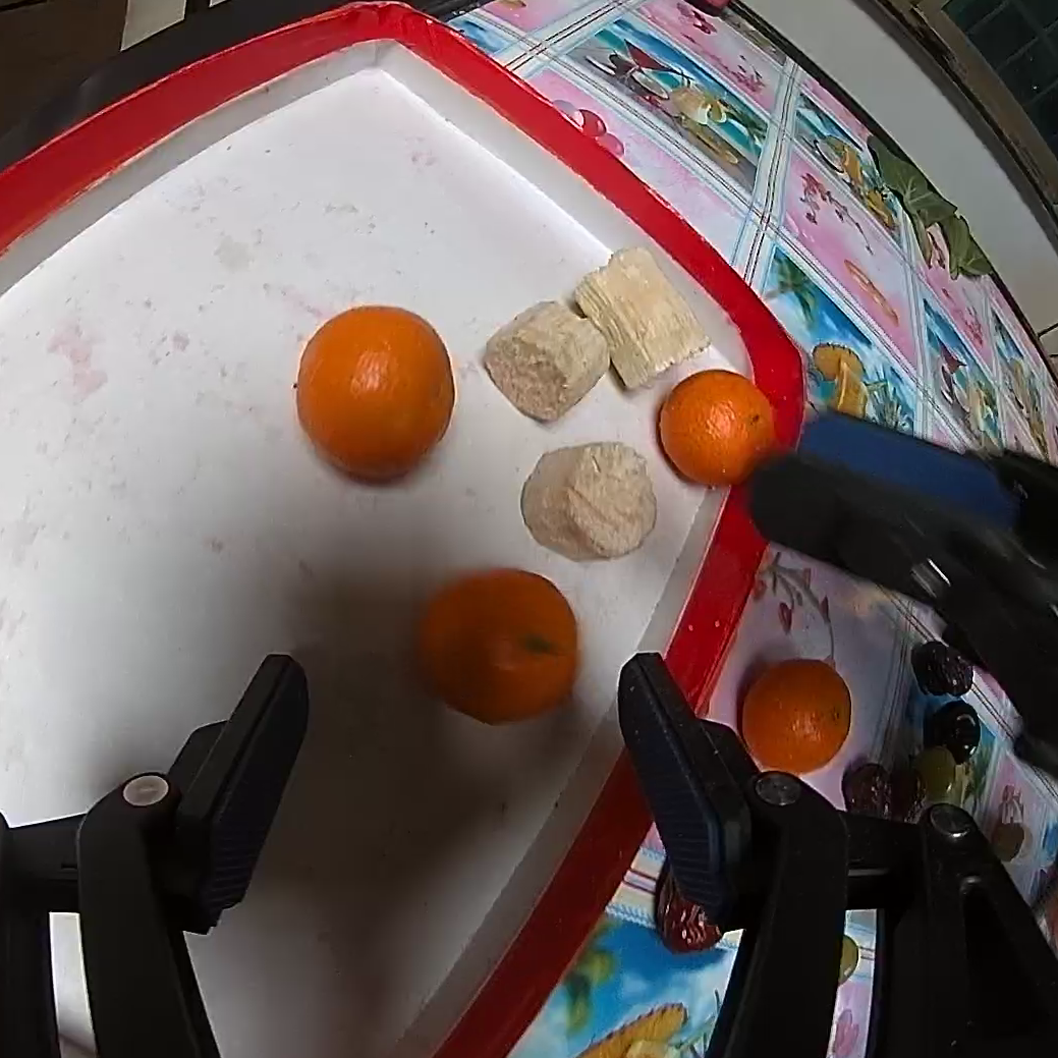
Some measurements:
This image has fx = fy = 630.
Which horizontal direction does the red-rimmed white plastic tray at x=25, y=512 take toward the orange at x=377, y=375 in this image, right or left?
right
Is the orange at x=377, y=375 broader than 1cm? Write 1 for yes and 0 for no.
1
